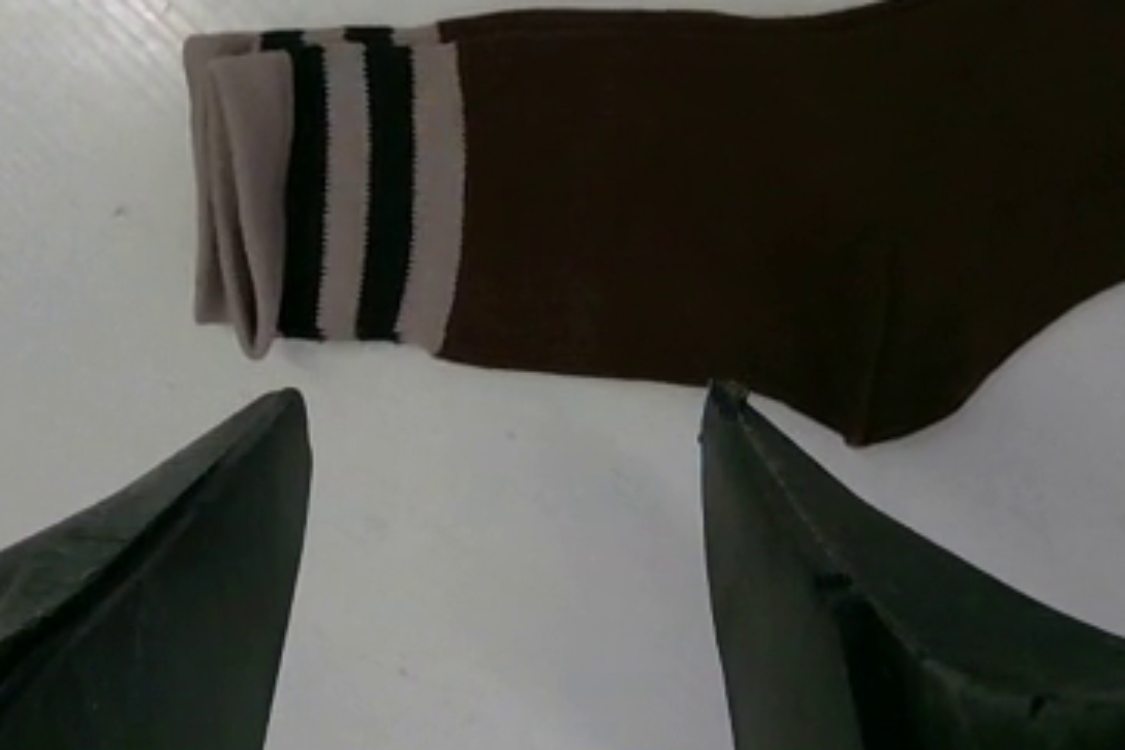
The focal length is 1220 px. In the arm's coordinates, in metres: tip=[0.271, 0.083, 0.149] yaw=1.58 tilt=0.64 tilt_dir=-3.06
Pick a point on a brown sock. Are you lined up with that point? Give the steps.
Brown sock: pixel (832, 221)
Going straight down, the gripper lands at: (560, 210)
Offset right in the picture ≈ 0.062 m
Offset up in the picture ≈ -0.003 m
Picture right, in the arm's axes = (cos(yaw), sin(yaw)) = (cos(1.58), sin(1.58)) = (-0.009, 1.000)
Picture up, in the arm's axes = (-sin(yaw), cos(yaw)) = (-1.000, -0.009)
Move = offset right · picture right + offset up · picture up = 0.062 · (-0.009, 1.000) + (-0.003) · (-1.000, -0.009) = (0.002, 0.062) m
Goal = tip + move = (0.271, 0.083) + (0.002, 0.062) = (0.273, 0.145) m
Length of the move = √(0.002² + 0.062²) = 0.062 m
Lined up (within 0.02 m)? 0.062 ≥ 0.02, so no
